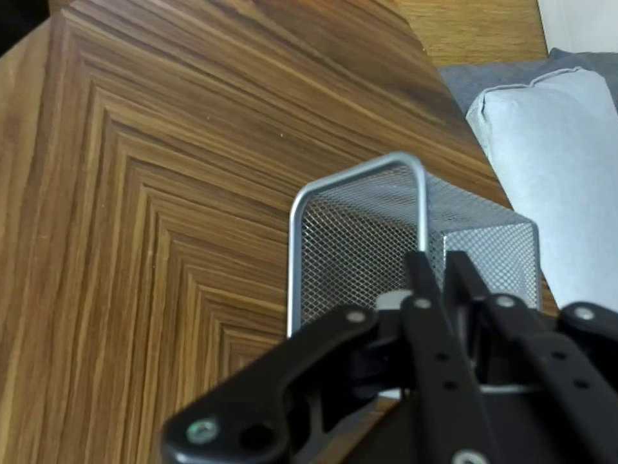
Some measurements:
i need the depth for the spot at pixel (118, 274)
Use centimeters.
22.3 cm
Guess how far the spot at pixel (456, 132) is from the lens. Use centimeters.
31.3 cm
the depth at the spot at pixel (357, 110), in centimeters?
28.4 cm
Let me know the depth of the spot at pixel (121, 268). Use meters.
0.224 m
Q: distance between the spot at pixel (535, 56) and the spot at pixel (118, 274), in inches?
72.9 in
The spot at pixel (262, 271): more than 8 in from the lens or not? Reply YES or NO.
YES
